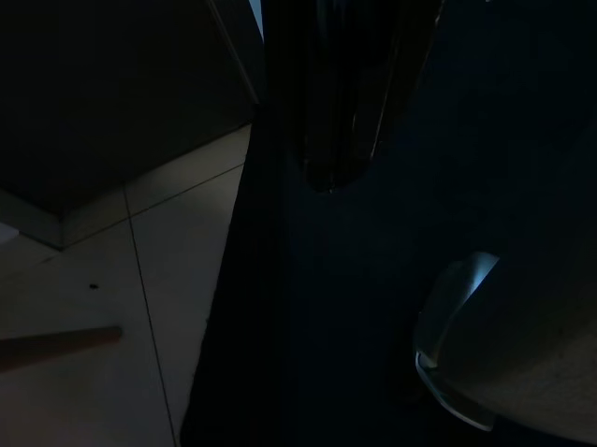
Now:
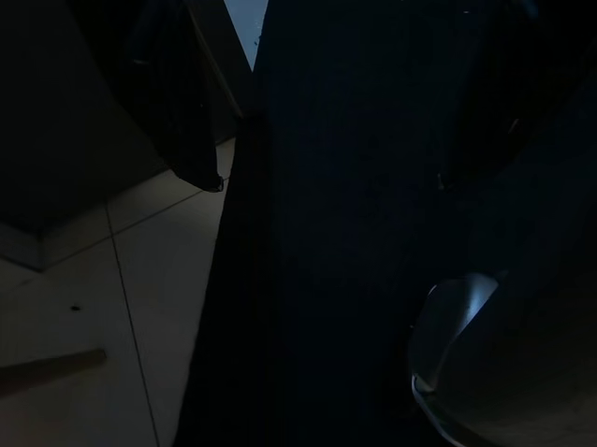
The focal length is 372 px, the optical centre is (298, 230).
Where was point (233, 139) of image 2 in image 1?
[249, 126]
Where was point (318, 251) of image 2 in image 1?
[329, 238]
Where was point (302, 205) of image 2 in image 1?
[315, 193]
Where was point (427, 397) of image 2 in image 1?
[430, 373]
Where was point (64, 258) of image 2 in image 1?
[83, 238]
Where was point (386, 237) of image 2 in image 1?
[397, 227]
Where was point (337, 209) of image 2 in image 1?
[349, 197]
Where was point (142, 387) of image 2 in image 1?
[156, 363]
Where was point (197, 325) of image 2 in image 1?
[210, 306]
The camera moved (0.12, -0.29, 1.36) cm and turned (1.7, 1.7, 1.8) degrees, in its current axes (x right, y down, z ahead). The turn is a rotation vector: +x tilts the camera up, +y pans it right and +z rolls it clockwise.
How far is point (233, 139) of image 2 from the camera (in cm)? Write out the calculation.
Same point in image 1: (249, 126)
Lens distortion: small
With the camera's turn undone = (249, 126) rotated by (-1.7, -1.7, -1.8) degrees = (235, 139)
Parallax in x = 235 - 233 = 2 px, too small to triangulate
Depth ≈ 70.2 cm
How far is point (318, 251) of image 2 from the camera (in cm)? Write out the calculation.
Same point in image 1: (329, 238)
Lens distortion: small
With the camera's turn undone = (329, 238) rotated by (-1.7, -1.7, -1.8) degrees = (318, 248)
Parallax in y = 248 - 251 = -3 px, too small to triangulate
Depth ≈ 58.8 cm
